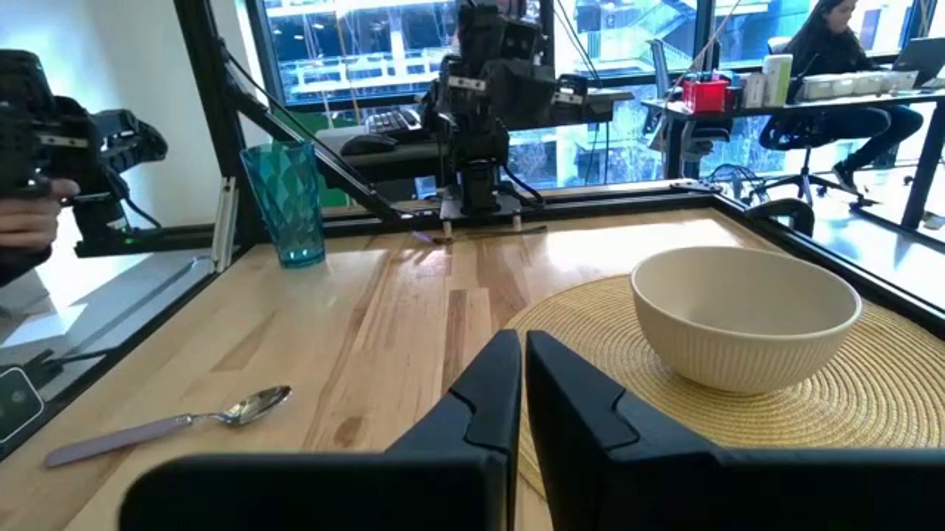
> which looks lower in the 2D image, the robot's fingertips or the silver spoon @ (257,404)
the silver spoon @ (257,404)
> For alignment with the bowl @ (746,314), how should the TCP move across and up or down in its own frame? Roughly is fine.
right: 21 cm / down: 12 cm
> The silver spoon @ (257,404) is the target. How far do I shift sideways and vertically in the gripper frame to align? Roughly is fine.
left: 19 cm / down: 18 cm
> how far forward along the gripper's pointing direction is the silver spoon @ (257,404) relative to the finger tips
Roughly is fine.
22 cm
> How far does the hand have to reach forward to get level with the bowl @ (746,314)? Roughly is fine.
26 cm
